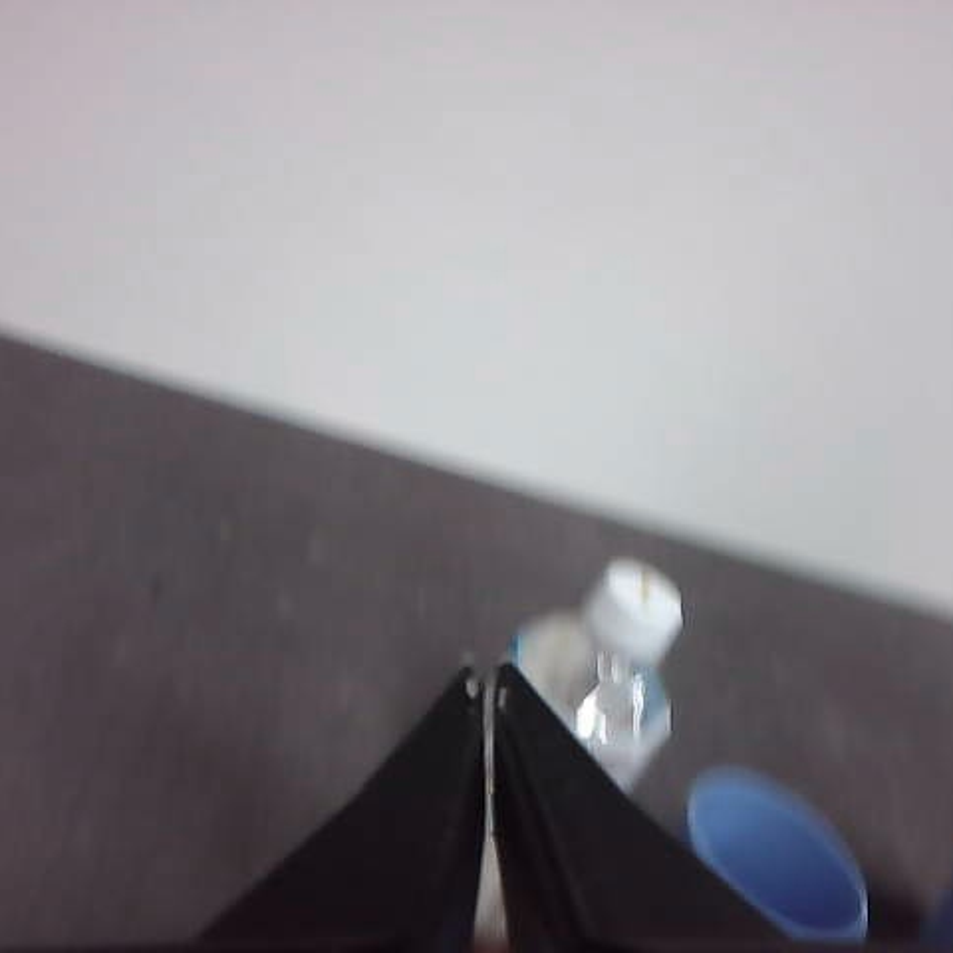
Straight-line range from the fingertips to the blue cup at pixel (755, 832): 34.3 centimetres.
